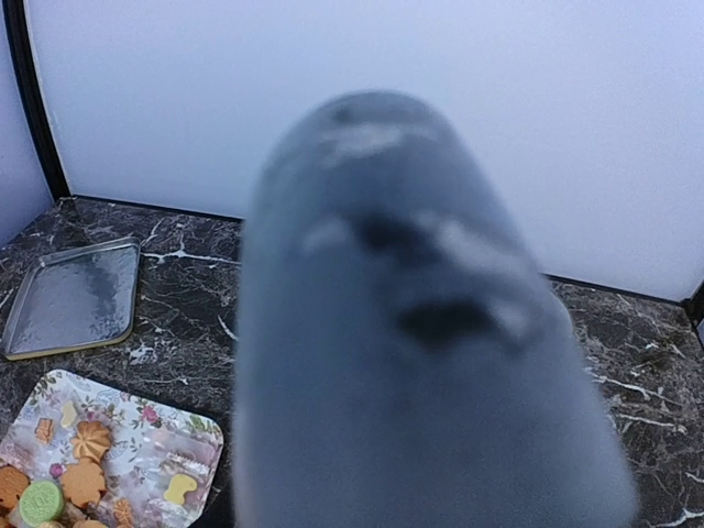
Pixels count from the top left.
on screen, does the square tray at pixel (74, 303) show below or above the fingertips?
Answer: above
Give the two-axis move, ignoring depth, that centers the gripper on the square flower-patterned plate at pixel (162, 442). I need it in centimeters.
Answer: left: 15.0 centimeters / down: 16.0 centimeters
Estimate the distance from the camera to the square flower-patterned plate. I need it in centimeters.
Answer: around 26.5 centimeters
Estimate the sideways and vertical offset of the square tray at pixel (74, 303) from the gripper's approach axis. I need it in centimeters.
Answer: left: 33.1 centimeters / down: 12.0 centimeters
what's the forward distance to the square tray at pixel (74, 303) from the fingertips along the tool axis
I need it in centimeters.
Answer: around 26.2 centimeters
